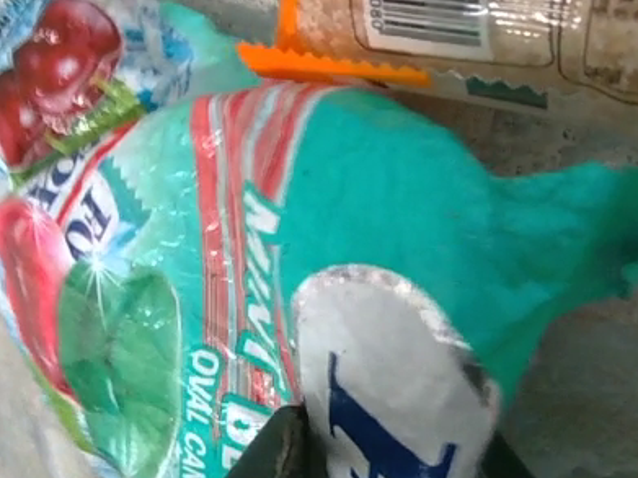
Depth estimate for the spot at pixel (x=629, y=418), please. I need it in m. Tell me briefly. The range from the camera to the spot at pixel (x=629, y=418) is 0.087 m.
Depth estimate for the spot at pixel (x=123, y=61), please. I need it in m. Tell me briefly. The range from the camera to the spot at pixel (x=123, y=61) is 0.106 m.
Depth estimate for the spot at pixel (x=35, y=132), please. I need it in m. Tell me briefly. The range from the camera to the spot at pixel (x=35, y=132) is 0.113 m.
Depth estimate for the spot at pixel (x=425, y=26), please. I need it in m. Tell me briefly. The range from the camera to the spot at pixel (x=425, y=26) is 0.074 m.
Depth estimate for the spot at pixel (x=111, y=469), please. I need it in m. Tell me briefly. The range from the camera to the spot at pixel (x=111, y=469) is 0.134 m.
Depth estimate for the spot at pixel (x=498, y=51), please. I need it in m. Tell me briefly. The range from the camera to the spot at pixel (x=498, y=51) is 0.071 m.
